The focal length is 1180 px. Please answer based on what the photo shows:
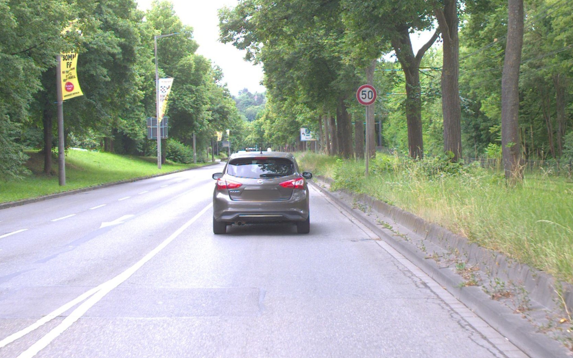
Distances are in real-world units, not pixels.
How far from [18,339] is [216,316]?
2061mm

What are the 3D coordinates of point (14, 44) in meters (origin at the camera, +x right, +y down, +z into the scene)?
(-10.05, -4.93, 43.58)

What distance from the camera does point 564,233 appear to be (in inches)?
437

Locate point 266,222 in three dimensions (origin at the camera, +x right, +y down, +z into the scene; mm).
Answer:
(-342, 744, 20417)

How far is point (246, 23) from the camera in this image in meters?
38.7

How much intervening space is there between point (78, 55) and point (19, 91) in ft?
19.2

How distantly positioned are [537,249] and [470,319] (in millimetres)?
979

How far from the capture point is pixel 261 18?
39.1 meters

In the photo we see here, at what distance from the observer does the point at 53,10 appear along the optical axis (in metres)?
42.3

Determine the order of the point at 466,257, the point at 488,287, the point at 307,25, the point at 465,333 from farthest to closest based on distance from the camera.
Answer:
the point at 307,25, the point at 466,257, the point at 488,287, the point at 465,333

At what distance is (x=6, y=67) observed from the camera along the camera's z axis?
41.7 m

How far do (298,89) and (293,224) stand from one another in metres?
45.7

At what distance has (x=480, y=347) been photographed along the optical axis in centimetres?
929

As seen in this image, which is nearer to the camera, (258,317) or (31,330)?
(31,330)

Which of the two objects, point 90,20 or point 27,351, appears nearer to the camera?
point 27,351

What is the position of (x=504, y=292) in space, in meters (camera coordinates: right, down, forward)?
(2.01, 1.04, 10.90)

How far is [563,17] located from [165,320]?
51144mm

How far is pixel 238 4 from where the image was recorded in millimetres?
39323

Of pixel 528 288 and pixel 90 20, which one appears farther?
pixel 90 20

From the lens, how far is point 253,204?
20.4 metres

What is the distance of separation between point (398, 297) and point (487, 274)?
4.17ft

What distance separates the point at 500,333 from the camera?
9916 mm

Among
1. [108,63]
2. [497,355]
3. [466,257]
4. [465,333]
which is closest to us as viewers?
[497,355]
